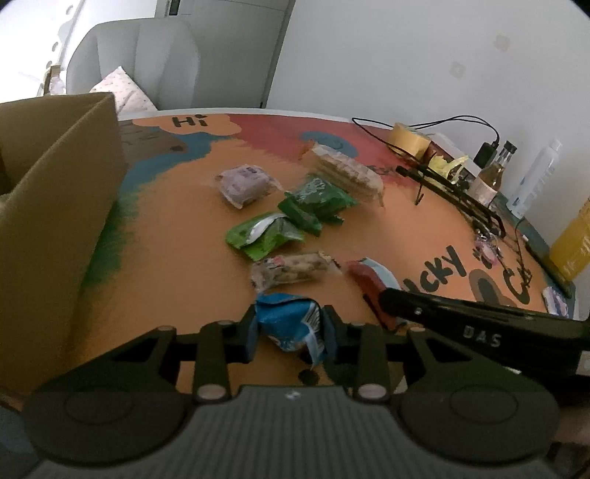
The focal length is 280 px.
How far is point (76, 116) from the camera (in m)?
0.151
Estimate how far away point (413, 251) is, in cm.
27.8
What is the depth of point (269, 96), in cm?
180.4
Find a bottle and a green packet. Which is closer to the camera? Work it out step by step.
Bottle: at (525, 202), depth ≈ 48.1 cm
Green packet: at (263, 233), depth ≈ 20.3 cm
Compare the depths: 20.3 < 48.1
Closer to the camera: green packet
